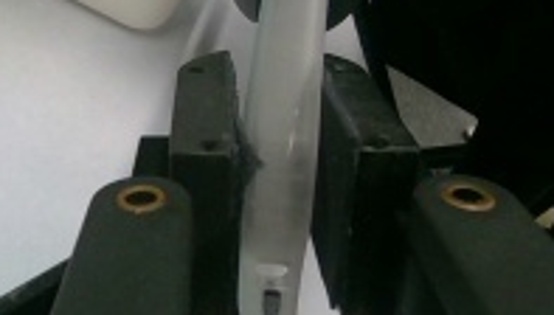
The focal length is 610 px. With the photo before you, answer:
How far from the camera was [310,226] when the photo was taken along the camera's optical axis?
0.10 meters

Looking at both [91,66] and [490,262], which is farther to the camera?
[91,66]

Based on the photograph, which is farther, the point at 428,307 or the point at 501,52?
the point at 501,52

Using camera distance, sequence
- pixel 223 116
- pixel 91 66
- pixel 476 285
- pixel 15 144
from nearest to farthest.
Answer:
pixel 476 285 < pixel 223 116 < pixel 15 144 < pixel 91 66

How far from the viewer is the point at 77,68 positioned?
0.28 metres

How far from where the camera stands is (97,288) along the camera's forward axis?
5.6cm

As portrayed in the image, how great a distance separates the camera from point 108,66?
0.29m

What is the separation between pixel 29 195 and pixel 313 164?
174 mm

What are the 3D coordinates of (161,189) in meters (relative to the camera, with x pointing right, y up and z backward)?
(-0.014, -0.004, -0.072)

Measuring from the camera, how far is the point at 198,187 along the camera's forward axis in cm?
7.7

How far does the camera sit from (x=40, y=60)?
272 millimetres

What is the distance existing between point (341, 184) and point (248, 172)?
0.046 feet

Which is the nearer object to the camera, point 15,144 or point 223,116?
point 223,116

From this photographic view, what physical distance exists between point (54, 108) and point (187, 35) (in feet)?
0.34

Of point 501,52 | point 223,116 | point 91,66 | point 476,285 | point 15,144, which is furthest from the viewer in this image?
point 501,52

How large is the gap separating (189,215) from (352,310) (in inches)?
1.20

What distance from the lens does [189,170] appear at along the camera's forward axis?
0.251 ft

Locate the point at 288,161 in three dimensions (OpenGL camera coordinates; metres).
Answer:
(0.001, 0.000, -0.088)

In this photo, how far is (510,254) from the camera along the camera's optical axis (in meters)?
0.07

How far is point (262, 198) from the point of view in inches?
3.49

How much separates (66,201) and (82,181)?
0.041ft

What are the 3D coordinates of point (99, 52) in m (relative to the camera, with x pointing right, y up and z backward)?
(-0.089, 0.053, -0.295)

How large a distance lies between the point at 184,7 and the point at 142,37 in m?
0.05
